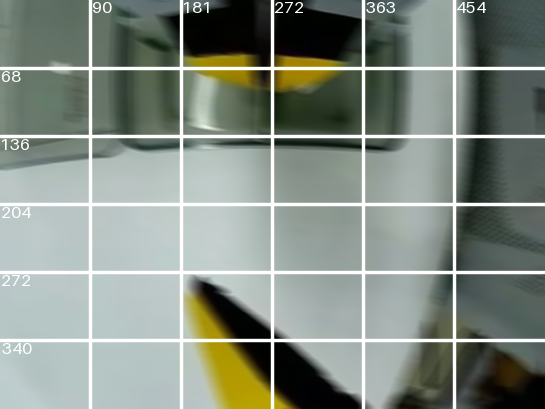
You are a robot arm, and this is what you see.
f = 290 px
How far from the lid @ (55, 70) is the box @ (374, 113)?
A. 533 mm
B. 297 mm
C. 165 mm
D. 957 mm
C. 165 mm
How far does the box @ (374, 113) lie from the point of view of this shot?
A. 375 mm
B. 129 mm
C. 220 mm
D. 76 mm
B. 129 mm
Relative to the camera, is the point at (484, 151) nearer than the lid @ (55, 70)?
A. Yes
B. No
B. No
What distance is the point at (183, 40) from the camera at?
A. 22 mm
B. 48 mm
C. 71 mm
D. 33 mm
C. 71 mm
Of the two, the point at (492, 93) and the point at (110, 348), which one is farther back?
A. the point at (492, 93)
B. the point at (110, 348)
B. the point at (110, 348)
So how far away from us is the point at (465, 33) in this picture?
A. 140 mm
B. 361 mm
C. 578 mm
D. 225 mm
A. 140 mm
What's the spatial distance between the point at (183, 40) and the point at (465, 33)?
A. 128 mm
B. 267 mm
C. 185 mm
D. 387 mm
C. 185 mm
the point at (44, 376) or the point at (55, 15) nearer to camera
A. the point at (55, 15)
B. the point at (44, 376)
A. the point at (55, 15)
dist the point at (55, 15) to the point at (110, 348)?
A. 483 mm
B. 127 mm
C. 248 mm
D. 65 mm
C. 248 mm
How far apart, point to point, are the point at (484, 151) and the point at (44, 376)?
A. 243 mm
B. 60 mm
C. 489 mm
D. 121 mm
C. 489 mm
